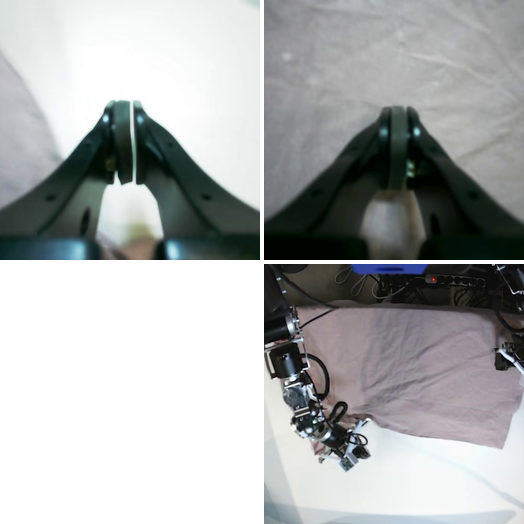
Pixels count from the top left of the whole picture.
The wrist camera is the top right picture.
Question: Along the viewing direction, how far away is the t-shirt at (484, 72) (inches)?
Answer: Its depth is about 6.6 in.

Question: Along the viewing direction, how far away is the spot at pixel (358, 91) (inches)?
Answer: Its depth is about 5.7 in.

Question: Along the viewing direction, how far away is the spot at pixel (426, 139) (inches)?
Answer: Its depth is about 3.7 in.

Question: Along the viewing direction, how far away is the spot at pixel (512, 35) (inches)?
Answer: Its depth is about 6.7 in.

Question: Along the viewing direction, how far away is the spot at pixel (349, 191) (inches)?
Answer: Its depth is about 2.9 in.

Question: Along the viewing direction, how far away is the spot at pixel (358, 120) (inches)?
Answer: Its depth is about 5.7 in.

